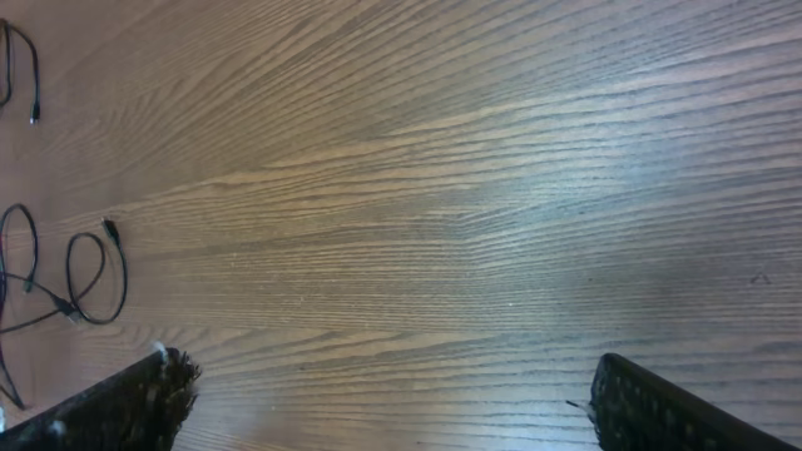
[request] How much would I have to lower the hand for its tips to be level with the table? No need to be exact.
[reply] 0.21 m.
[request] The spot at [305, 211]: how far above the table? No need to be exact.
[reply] 0.00 m.
